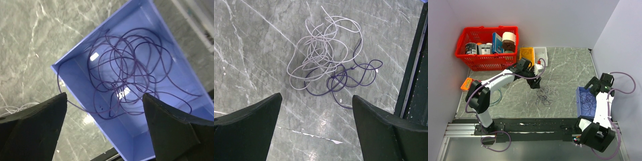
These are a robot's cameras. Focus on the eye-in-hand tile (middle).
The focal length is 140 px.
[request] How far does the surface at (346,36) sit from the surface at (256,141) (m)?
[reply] 0.258m
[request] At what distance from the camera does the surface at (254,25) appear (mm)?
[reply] 254mm
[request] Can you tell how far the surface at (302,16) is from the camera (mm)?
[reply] 271mm
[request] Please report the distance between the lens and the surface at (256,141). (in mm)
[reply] 95mm
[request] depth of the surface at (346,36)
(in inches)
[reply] 11.4in
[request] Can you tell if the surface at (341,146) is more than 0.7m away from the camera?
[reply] no
